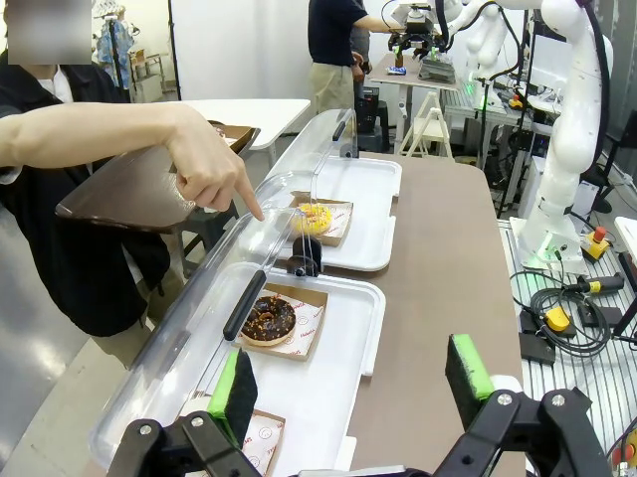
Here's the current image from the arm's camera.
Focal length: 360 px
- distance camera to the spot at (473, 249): 28.5 in.
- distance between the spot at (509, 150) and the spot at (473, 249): 90.4 in.
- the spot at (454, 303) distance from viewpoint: 24.0 in.
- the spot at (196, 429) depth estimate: 3.5 in.
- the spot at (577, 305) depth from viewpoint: 29.5 in.
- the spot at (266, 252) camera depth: 17.4 in.
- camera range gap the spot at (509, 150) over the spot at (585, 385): 76.7 in.
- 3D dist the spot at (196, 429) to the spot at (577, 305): 38.2 in.
